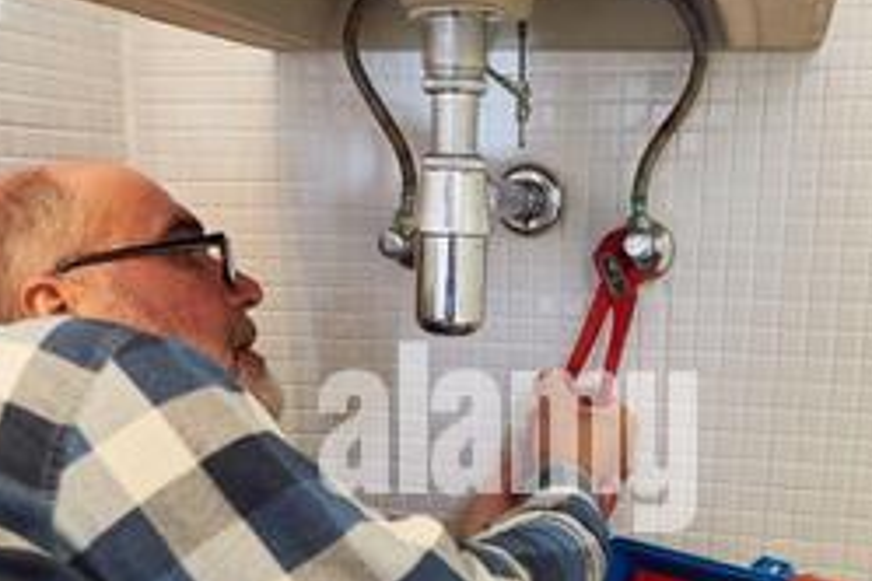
Q: Which one is more in the foreground, the eyeglasses near <162, 250> or the red handled tool near <611, 302>?
A: The eyeglasses.
Q: Please report the distance between the lens and pixel <358, 351>. Give it in meters.
A: 1.48 m.
Q: How far is the red handled tool near <611, 302> from pixel <730, 516>? Give it in meters.
A: 0.21 m.
